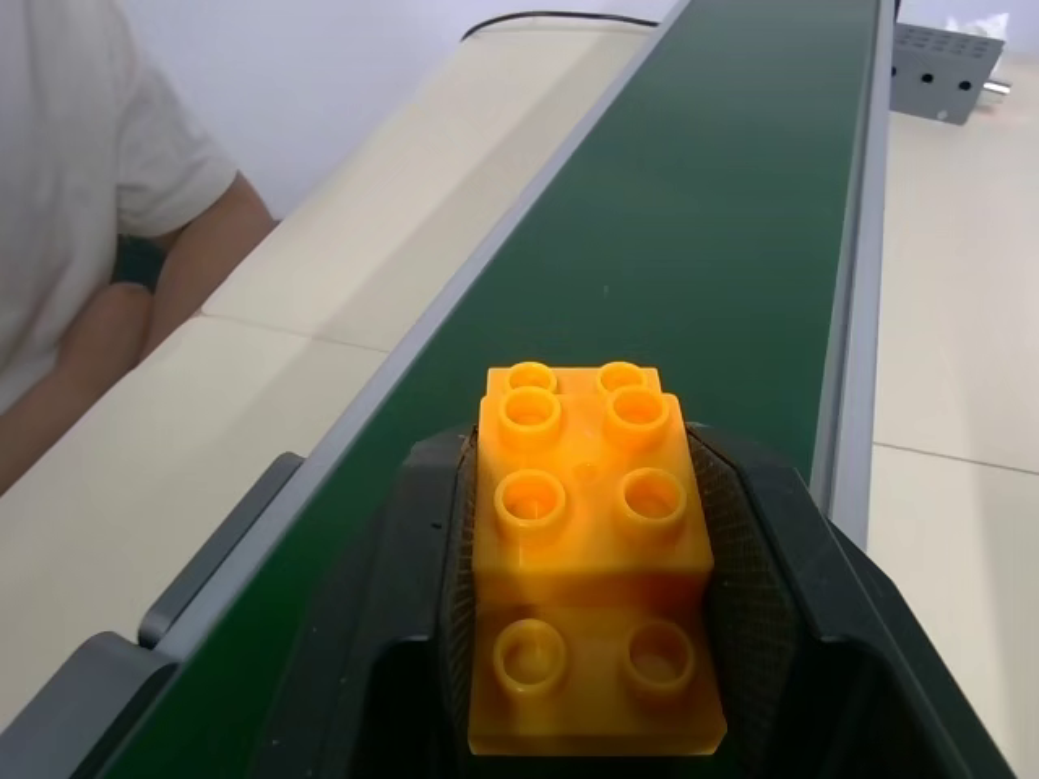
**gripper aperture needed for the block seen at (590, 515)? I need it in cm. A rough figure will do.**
3 cm

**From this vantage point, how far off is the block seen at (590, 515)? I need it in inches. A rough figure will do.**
3 in

